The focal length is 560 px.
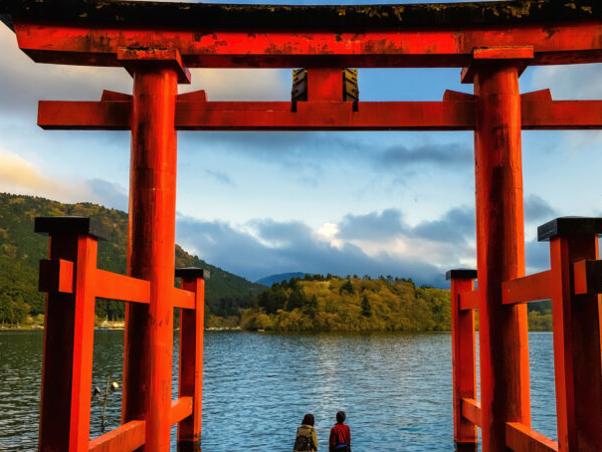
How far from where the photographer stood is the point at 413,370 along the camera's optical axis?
53.6 m

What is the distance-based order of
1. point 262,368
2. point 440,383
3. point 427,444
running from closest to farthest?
point 427,444 < point 440,383 < point 262,368

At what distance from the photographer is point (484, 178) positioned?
11.0 m

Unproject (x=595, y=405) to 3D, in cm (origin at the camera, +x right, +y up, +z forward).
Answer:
(376, -229, 691)

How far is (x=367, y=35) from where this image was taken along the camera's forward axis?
11.4 metres

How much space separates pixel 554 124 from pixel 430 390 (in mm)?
29948

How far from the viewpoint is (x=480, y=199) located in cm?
1123

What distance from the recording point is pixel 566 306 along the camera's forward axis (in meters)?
7.03

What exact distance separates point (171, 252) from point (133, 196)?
1.38 m

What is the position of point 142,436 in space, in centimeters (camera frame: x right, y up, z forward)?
(-302, -404, 1080)

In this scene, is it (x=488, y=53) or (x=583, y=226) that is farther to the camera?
(x=488, y=53)

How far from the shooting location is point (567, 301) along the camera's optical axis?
7.04m

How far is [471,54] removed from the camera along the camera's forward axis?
1117 centimetres

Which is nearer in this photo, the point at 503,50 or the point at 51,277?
the point at 51,277

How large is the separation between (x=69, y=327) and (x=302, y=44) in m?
7.08

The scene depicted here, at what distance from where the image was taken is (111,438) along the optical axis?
920cm

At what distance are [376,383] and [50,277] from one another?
38.7 metres

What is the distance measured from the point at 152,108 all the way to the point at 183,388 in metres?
7.65

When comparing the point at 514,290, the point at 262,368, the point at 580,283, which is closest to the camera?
the point at 580,283

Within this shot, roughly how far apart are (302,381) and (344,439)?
3543 centimetres

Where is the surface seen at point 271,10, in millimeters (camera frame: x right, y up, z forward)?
(-577, 4288, 11411)

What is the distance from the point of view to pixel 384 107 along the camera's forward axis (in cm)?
1180

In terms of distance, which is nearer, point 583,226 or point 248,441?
point 583,226
